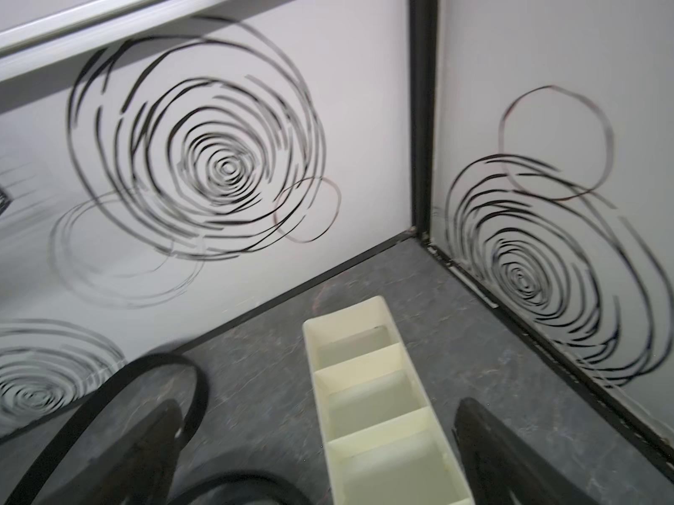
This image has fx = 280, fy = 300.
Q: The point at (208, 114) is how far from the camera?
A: Approximately 35.0 centimetres.
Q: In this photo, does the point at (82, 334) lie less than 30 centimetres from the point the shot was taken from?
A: no
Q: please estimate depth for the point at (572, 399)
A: The point at (572, 399) sits about 31.9 centimetres away.
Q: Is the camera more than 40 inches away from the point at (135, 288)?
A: no
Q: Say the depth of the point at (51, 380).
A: About 45.1 centimetres.
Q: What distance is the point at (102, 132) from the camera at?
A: Around 31.5 centimetres.
